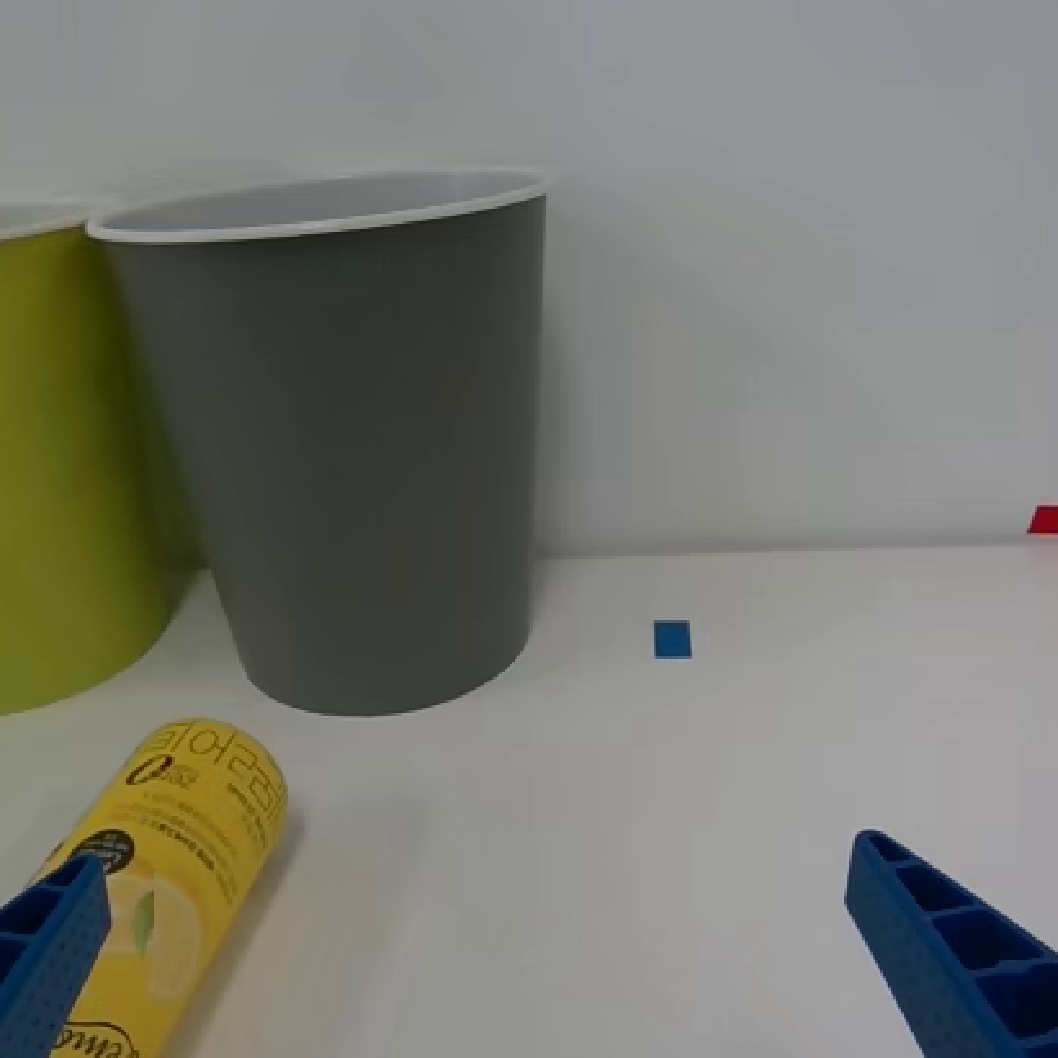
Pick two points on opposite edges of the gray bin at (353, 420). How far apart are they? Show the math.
Real size: about 28.3 cm
Edges: (316, 180), (366, 713)
Apparent size = sqrt((366 - 316)^2 + (713 - 180)^2) = 535 px
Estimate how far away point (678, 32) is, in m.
0.500
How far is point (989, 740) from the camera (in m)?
0.438
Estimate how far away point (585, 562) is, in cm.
62.2
